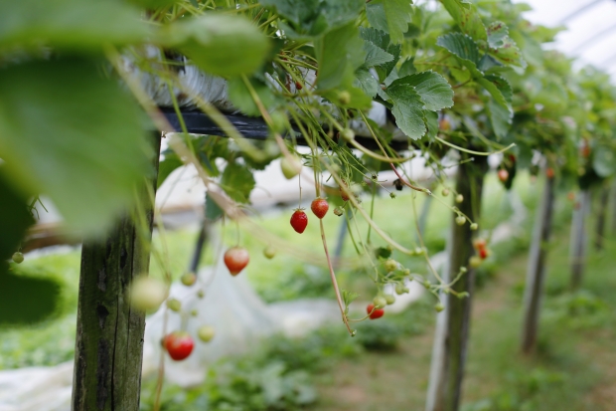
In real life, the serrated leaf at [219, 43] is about 7 cm long.
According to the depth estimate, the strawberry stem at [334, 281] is 65 cm from the camera.
